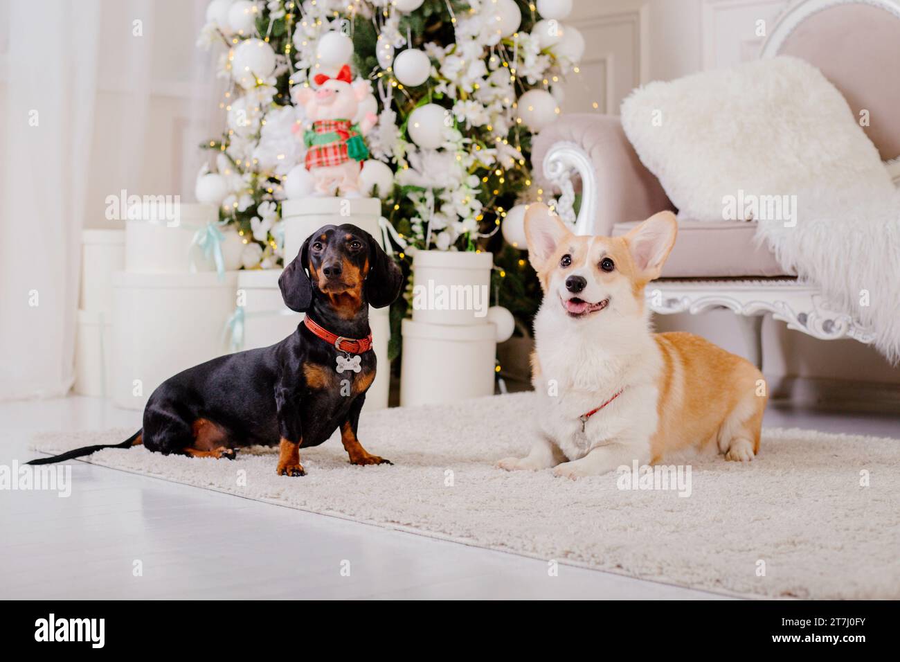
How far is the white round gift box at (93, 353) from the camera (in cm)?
383.4
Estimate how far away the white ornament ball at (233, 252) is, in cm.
368.6
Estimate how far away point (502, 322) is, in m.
3.824
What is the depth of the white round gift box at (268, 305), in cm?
341.8
